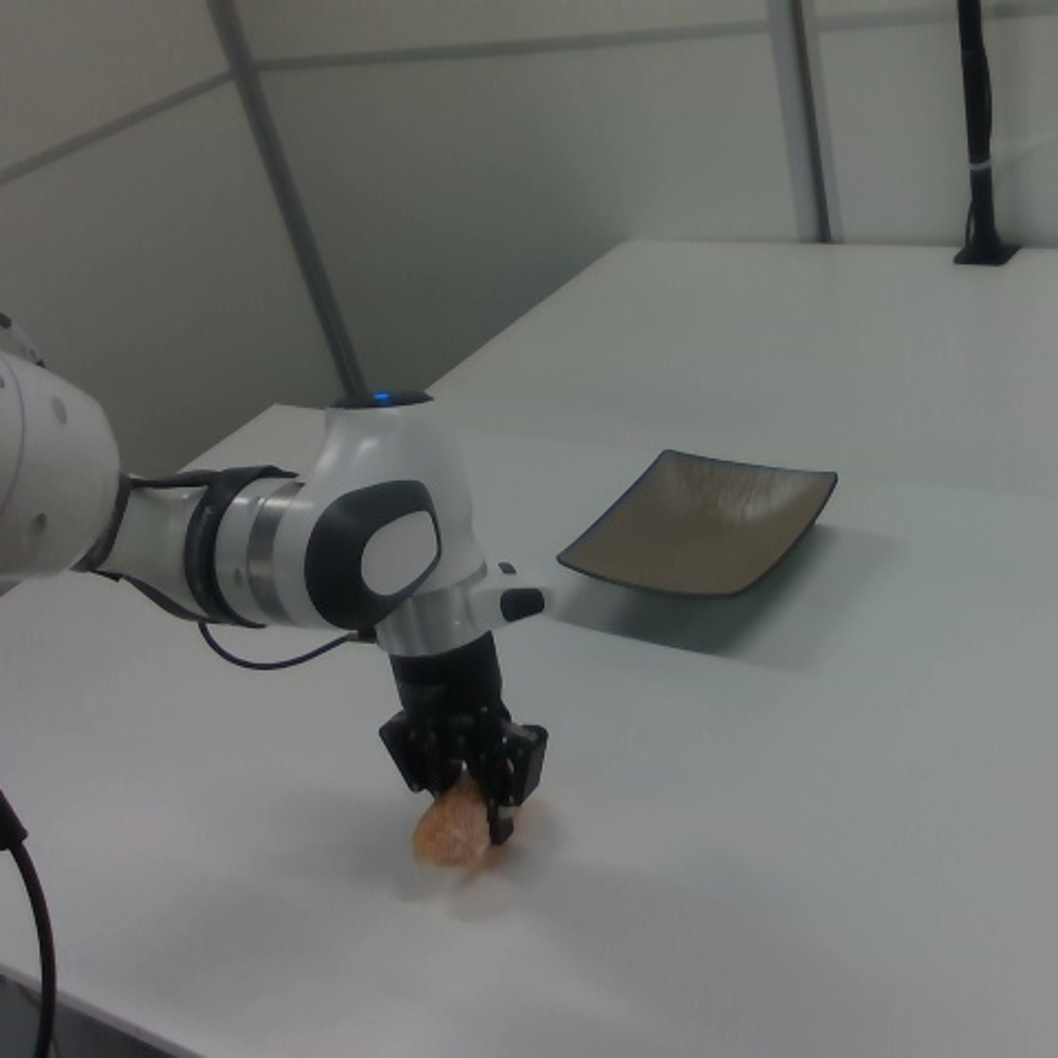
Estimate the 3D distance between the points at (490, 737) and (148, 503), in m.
0.29
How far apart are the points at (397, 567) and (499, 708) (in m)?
0.18
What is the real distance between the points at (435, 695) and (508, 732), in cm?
6.3
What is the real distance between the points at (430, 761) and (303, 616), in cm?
21.9
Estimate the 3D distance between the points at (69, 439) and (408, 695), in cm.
37.3
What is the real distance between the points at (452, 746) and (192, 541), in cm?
25.4
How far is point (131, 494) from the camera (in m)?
0.81
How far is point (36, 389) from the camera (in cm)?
61.8
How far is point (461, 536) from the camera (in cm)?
92.2
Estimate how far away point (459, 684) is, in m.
0.94
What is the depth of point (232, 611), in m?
0.85
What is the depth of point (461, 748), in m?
0.97
